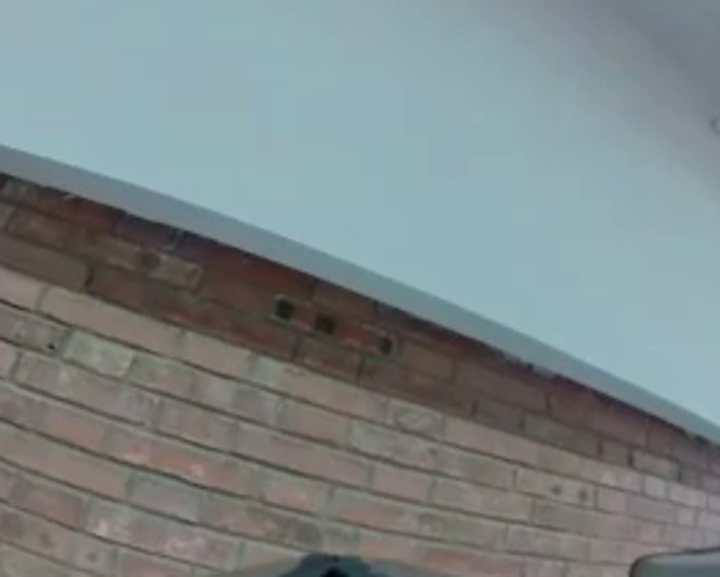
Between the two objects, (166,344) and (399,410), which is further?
(399,410)

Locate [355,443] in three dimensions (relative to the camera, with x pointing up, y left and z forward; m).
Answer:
(-0.261, 0.005, 0.665)

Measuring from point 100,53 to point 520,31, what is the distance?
1.05 meters

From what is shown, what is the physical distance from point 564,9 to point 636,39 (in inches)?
18.18

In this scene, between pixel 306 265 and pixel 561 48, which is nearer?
pixel 306 265

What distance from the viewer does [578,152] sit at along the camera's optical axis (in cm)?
95.1

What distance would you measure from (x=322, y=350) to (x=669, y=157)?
1.26 meters

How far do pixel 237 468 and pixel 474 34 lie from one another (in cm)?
110.6

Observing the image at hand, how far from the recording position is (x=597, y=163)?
0.97 m

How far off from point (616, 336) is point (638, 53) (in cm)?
132.6

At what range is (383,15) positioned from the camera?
2.881 feet

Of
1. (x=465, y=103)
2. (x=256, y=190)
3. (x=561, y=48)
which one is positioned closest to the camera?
(x=256, y=190)

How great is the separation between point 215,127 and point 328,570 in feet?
2.19

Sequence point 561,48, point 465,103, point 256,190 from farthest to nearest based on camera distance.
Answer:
point 561,48 → point 465,103 → point 256,190

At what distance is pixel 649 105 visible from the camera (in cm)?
125.0

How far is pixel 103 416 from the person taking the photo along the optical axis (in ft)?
1.79

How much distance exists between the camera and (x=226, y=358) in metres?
0.65

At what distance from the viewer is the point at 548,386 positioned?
0.85 meters

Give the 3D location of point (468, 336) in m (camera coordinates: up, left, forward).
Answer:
(-0.094, -0.219, 0.820)

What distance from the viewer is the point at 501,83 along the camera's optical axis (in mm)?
932

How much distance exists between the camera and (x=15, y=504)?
1.463 ft

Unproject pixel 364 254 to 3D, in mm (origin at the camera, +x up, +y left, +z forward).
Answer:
(53, -6, 633)
